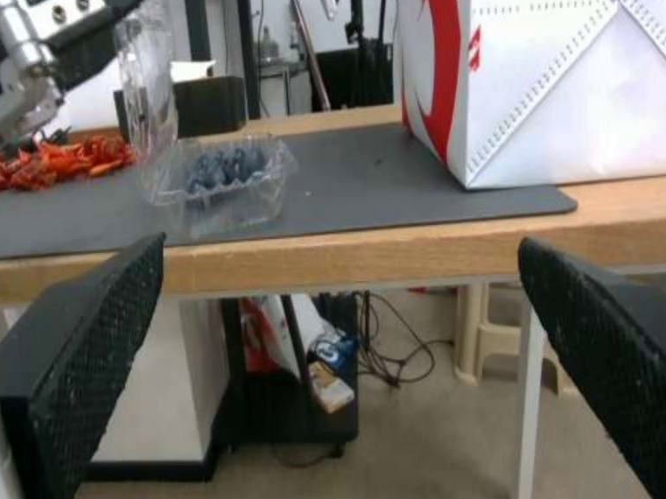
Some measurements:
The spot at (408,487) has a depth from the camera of 3.9 ft.
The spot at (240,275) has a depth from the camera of 1.0 ft.
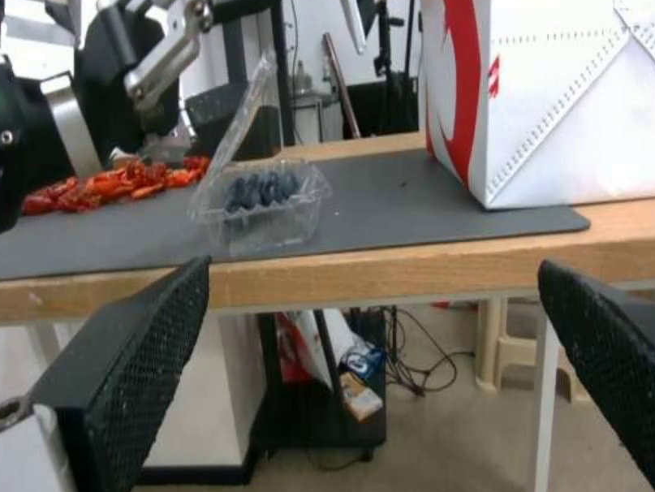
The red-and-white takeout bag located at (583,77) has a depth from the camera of 0.9 ft.
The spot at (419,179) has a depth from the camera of 1.5 ft.
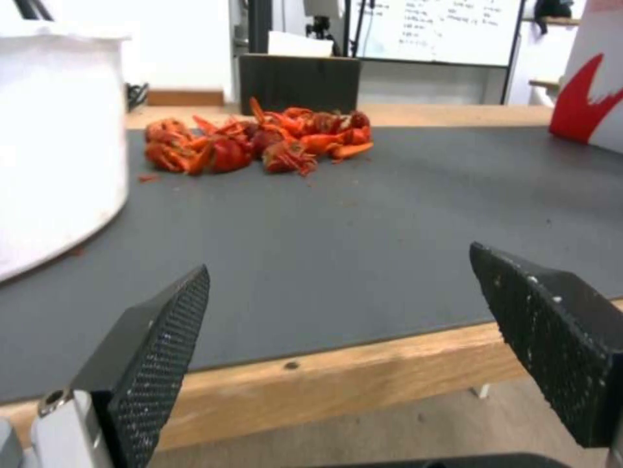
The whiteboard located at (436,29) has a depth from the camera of 8.4 ft.
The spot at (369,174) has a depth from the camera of 1.1 ft.
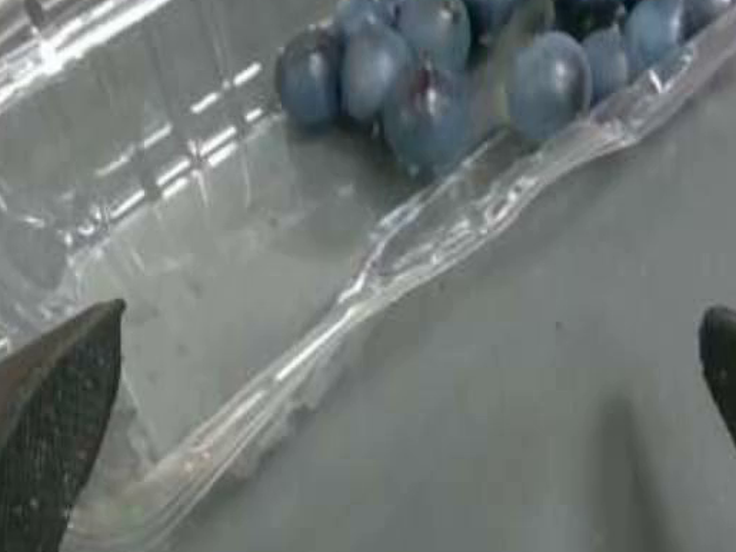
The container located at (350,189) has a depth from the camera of 0.6 ft.
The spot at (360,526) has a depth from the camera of 0.4 ft.
